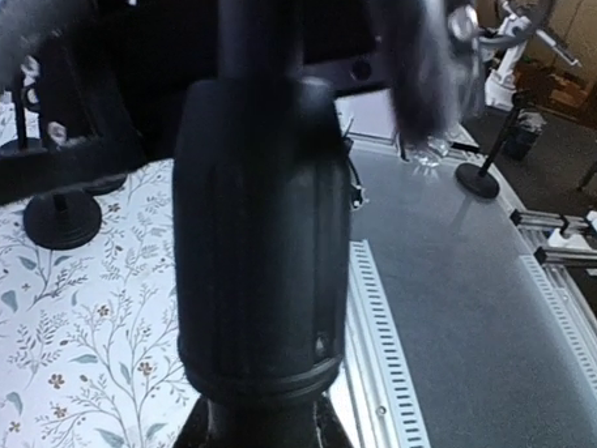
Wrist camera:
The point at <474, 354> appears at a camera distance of 57.7 centimetres.
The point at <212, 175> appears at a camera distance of 5.4 centimetres.
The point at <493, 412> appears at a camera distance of 51.1 centimetres.
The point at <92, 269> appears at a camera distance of 51.0 centimetres.
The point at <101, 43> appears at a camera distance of 11.1 centimetres.
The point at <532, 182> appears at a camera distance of 283.5 centimetres.
